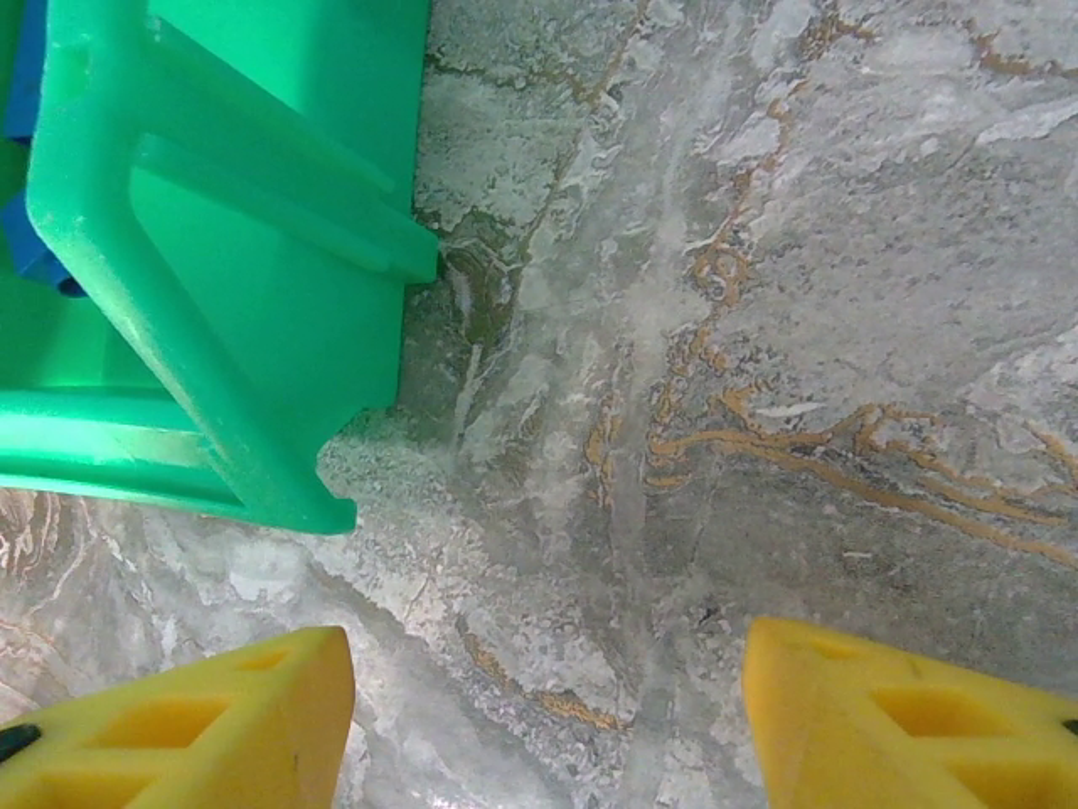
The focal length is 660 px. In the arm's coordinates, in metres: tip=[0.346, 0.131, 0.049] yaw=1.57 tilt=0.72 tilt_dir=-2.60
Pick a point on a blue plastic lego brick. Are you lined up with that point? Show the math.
Blue plastic lego brick: at (36, 262)
Going straight down, the gripper lands at: (619, 619)
Offset right in the picture ≈ -0.123 m
Offset up in the picture ≈ 0.079 m
Picture right, in the arm's axes = (cos(yaw), sin(yaw)) = (cos(1.57), sin(1.57)) = (0.001, 1.000)
Picture up, in the arm's axes = (-sin(yaw), cos(yaw)) = (-1.000, 0.001)
Move = offset right × picture right + offset up × picture up = -0.123 × (0.001, 1.000) + 0.079 × (-1.000, 0.001) = (-0.079, -0.123) m
New position = tip + move = (0.346, 0.131) + (-0.079, -0.123) = (0.267, 0.008) m
Length of the move = √((-0.079)² + (-0.123)²) = 0.146 m
Lined up (within 0.02 m)? 0.146 ≥ 0.02, so no
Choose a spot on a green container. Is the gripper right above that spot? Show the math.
Green container: at (223, 160)
Going straight down, the gripper lands at: (619, 619)
Offset right in the picture ≈ -0.033 m
Offset up in the picture ≈ 0.068 m
Picture right, in the arm's axes = (cos(yaw), sin(yaw)) = (cos(1.57), sin(1.57)) = (0.001, 1.000)
Picture up, in the arm's axes = (-sin(yaw), cos(yaw)) = (-1.000, 0.001)
Move = offset right × picture right + offset up × picture up = -0.033 × (0.001, 1.000) + 0.068 × (-1.000, 0.001) = (-0.068, -0.033) m
New position = tip + move = (0.346, 0.131) + (-0.068, -0.033) = (0.278, 0.098) m
Length of the move = √((-0.068)² + (-0.033)²) = 0.076 m
Lined up (within 0.02 m)? 0.076 ≥ 0.02, so no
